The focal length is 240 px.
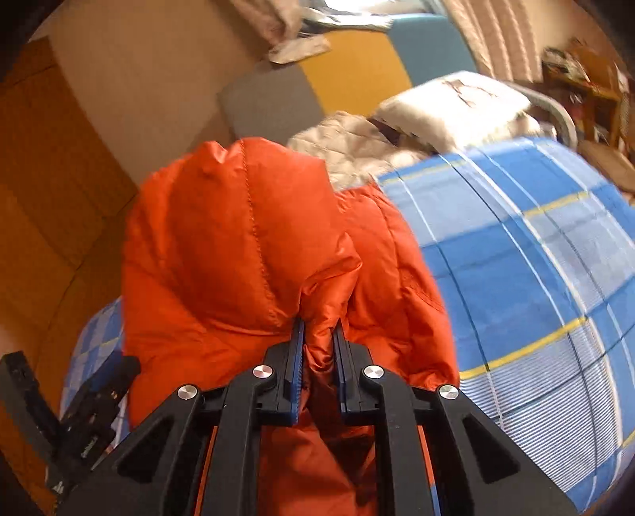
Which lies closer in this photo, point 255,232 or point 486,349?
point 255,232

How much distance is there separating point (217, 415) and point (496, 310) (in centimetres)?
23.3

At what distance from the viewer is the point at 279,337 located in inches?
4.65

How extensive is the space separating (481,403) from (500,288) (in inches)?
4.49

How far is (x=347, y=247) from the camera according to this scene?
127 millimetres

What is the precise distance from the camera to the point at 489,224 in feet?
0.80

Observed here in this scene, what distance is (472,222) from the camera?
256 millimetres

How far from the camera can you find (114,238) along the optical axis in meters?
1.08

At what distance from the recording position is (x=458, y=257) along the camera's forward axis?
237mm

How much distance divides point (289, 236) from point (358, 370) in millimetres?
73

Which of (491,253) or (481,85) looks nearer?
(491,253)

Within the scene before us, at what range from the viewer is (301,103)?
0.80m

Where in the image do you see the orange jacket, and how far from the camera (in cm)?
(246, 254), 12.3 cm

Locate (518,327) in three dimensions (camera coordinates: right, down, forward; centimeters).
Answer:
(18.2, 5.6, 16.1)

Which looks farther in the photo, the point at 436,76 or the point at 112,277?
the point at 112,277

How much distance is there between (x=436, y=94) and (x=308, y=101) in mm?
487

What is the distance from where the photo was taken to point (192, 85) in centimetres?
91.6

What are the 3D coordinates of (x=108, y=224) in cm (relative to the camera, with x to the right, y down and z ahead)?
(-124.3, -23.8, 104.5)
